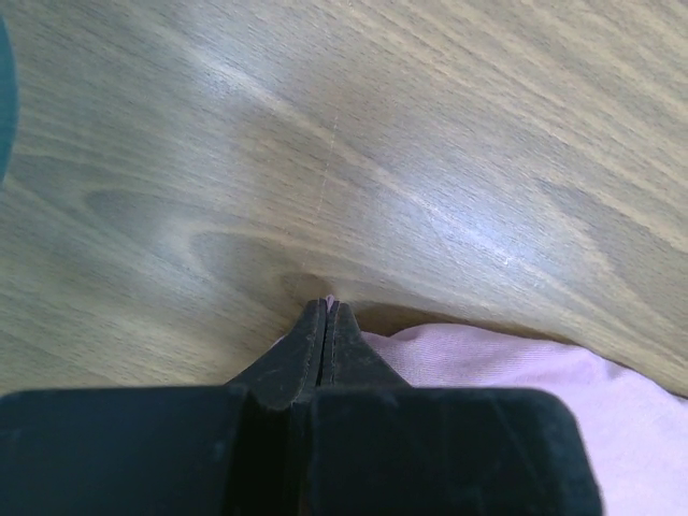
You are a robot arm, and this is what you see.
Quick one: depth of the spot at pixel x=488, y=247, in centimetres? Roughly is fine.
It's 16 cm away.
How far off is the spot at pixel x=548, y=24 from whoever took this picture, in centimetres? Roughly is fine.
Its depth is about 14 cm.
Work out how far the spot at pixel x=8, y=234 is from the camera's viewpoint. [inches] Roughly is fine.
5 in or so.
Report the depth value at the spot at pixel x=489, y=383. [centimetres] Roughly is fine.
Maybe 17 cm.
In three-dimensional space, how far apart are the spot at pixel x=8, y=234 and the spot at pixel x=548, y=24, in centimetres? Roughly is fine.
About 19 cm apart.
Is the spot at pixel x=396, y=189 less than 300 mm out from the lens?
yep
